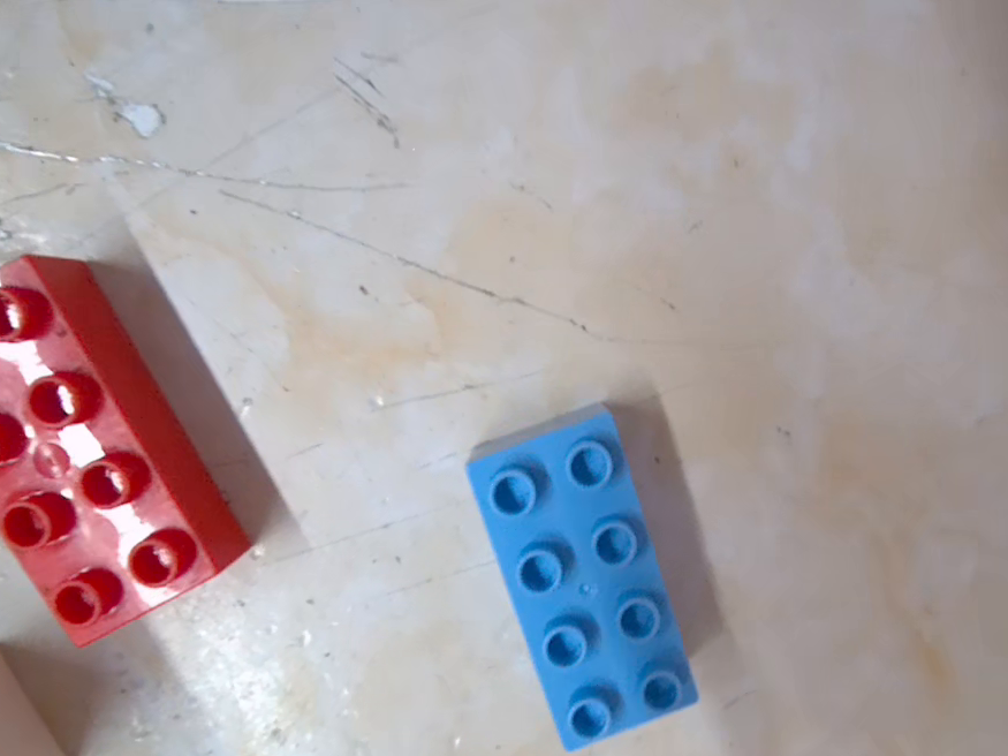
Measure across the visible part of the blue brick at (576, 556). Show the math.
True size ~ 6.5 cm
Edges: (535, 431), (634, 727)
Size in the image = sqrt((634 - 535)**2 + (727 - 431)**2) = 312 px
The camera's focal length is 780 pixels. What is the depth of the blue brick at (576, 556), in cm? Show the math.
Depth = focal length * true size / size in the image = 780 * 6.5 / 312 = 16.2 cm
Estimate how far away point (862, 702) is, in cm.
19.9
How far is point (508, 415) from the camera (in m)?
0.176
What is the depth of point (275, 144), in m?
0.160
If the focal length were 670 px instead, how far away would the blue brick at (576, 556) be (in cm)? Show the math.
Depth = focal length * true size / size in the image = 670 * 6.5 / 312 = 14.0 cm
